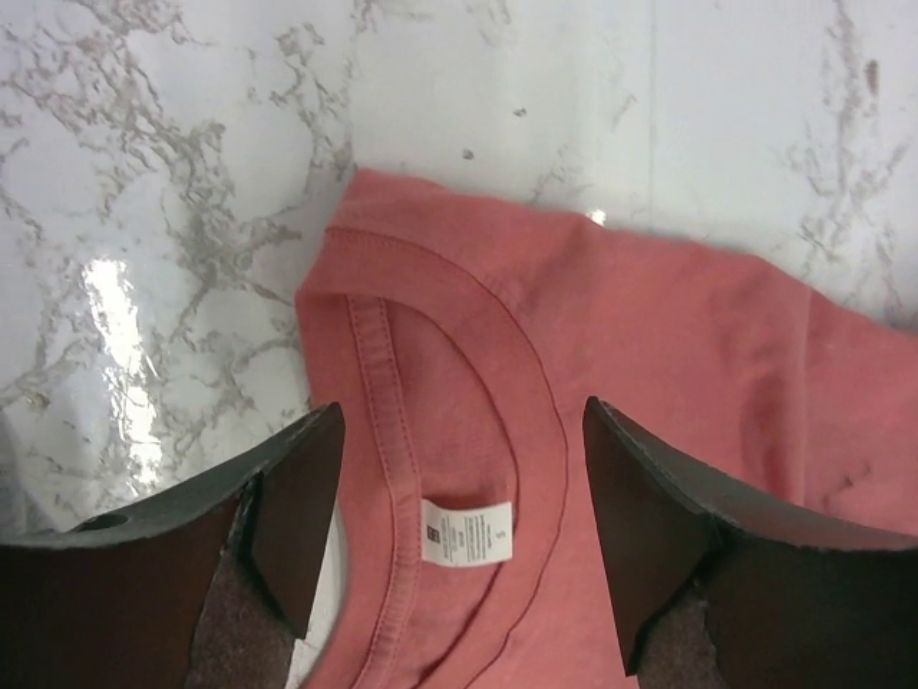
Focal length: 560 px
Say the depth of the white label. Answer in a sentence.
Looking through the camera, the white label is about 0.194 metres away.
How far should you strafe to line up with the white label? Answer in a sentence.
The side-to-side move that centers the gripper on the white label is 0.002 metres to the right.
